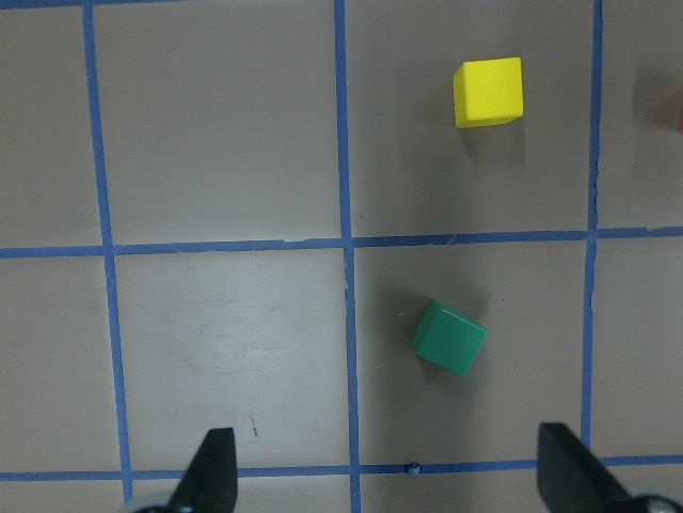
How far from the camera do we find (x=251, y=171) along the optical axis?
483 millimetres

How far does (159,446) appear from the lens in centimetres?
51.6

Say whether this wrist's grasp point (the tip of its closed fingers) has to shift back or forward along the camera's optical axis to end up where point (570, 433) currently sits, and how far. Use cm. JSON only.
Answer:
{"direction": "back", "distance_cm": 2.4}

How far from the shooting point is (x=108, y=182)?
485 mm

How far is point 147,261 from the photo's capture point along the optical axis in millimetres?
494

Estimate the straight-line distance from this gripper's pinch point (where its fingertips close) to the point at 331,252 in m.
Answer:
0.338

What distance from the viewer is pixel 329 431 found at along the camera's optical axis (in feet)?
1.683

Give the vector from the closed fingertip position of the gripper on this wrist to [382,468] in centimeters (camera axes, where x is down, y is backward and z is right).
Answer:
(16.2, -35.7, 2.8)

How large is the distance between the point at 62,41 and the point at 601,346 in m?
0.607

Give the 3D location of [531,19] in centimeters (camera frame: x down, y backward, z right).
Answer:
(-22.5, -46.5, 17.7)

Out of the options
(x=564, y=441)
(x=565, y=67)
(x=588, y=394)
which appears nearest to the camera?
(x=564, y=441)

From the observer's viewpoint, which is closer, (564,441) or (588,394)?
(564,441)

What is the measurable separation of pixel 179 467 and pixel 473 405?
31.2cm

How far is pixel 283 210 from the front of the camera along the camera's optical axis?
0.487 meters

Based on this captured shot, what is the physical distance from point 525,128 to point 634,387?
286 mm

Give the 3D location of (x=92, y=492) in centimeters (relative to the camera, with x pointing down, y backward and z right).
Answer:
(24.7, -52.3, -26.7)

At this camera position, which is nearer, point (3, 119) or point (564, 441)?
point (564, 441)

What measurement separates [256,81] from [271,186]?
0.327 feet

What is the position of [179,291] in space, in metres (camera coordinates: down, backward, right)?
(0.033, -0.497, -0.165)

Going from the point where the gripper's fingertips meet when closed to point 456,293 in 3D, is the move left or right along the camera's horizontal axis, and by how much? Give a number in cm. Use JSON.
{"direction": "right", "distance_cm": 9.9}

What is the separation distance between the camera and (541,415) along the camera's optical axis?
20.06 inches

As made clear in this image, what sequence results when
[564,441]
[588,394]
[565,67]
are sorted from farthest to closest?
[588,394] > [565,67] > [564,441]

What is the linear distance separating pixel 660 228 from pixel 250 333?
16.56 inches

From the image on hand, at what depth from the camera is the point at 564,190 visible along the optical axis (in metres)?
0.483

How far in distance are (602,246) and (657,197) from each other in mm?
71

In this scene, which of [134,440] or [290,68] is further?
[134,440]

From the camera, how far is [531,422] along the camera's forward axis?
511 millimetres
